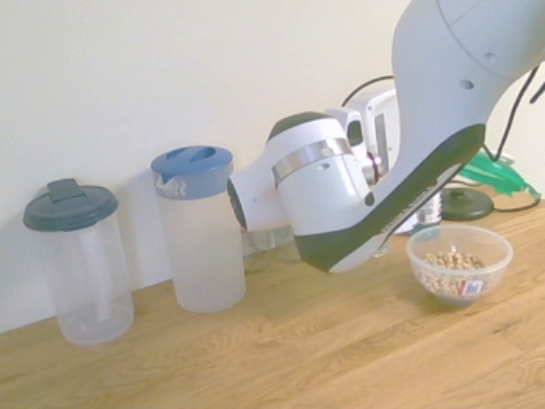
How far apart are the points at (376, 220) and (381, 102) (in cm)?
23.9
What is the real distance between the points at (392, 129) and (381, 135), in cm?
1.7
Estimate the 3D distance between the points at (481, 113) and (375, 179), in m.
0.288
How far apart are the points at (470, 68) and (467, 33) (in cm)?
3.2
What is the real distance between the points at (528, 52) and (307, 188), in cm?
27.2
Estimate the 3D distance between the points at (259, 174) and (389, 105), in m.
0.211
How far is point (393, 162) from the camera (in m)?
0.833
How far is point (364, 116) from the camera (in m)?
0.785
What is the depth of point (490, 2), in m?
0.446
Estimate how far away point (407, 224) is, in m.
0.872
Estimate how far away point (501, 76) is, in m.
0.487
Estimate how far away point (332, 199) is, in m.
0.655
